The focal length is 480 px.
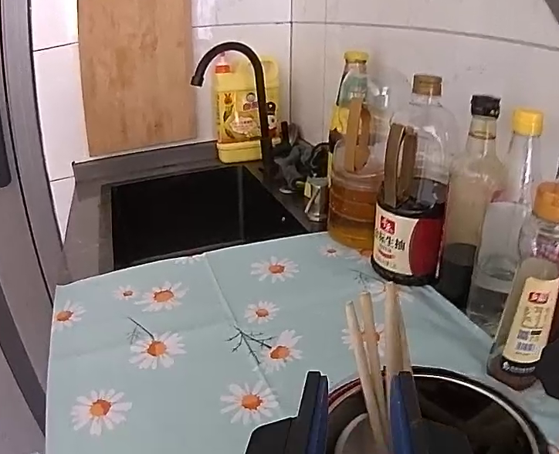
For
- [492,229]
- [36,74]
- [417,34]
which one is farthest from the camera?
[36,74]

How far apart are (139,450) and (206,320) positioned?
197mm

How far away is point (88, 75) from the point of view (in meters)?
0.950

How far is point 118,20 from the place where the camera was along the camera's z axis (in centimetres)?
92.6

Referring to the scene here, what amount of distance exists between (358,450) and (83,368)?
1.195ft

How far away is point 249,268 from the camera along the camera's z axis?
25.40 inches

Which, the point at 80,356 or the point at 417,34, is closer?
the point at 80,356

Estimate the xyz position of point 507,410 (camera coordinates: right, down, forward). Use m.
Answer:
(0.104, 0.085, 0.191)

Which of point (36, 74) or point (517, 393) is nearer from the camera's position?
point (517, 393)

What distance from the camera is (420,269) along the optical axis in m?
0.572

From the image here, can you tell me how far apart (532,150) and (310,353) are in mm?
303

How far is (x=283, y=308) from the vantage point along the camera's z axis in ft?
1.822

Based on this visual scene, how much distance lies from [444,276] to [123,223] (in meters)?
0.668

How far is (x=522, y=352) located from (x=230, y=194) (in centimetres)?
81.3

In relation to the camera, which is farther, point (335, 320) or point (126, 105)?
point (126, 105)

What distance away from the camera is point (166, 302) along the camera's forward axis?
22.70 inches

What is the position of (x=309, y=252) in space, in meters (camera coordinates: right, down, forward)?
(0.043, 0.036, 0.681)

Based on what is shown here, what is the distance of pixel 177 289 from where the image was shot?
60.3cm

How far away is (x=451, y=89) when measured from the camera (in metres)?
0.580

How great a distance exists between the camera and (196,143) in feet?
3.601

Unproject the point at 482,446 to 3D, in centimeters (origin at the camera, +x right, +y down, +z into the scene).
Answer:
(9.5, 10.5, 19.6)

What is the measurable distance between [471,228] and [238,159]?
67.8 centimetres

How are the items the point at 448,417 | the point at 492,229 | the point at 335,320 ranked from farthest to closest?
the point at 335,320
the point at 492,229
the point at 448,417
